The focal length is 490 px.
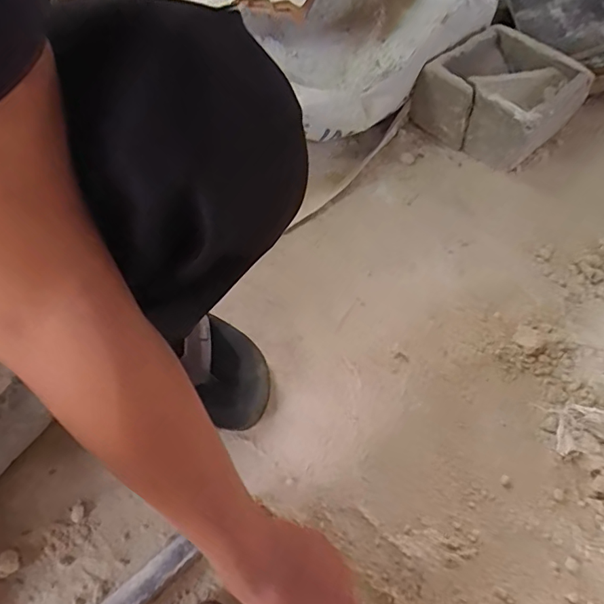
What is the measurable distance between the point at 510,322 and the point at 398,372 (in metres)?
0.165

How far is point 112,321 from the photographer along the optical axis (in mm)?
226

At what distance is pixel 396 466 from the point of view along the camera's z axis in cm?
55.0

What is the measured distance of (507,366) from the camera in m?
0.604

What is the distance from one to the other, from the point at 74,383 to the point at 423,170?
2.129ft

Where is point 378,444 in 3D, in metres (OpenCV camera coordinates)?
(0.089, 0.164, 0.561)

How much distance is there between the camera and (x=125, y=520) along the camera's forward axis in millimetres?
521

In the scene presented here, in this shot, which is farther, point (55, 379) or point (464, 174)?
point (464, 174)

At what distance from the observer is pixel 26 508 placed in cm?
52.3

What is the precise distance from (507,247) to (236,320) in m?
0.402

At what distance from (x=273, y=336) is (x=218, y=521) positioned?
12.59 inches

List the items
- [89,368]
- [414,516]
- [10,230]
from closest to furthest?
1. [10,230]
2. [89,368]
3. [414,516]

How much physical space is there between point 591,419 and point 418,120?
1.662 ft

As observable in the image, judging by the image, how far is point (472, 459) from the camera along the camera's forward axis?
1.809 ft

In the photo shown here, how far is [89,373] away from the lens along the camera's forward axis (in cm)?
23.0

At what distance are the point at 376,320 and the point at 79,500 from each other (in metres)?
0.397

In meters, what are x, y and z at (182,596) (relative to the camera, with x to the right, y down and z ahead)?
(-0.100, 0.249, 0.416)

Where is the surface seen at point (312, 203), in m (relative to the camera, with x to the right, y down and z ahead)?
(0.017, -0.153, 0.766)

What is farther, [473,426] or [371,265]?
[371,265]

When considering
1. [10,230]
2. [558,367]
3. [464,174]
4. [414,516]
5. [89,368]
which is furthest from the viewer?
[464,174]

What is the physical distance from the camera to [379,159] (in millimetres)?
769

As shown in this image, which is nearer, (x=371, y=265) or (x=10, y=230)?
(x=10, y=230)

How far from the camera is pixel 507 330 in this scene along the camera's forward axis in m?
0.619
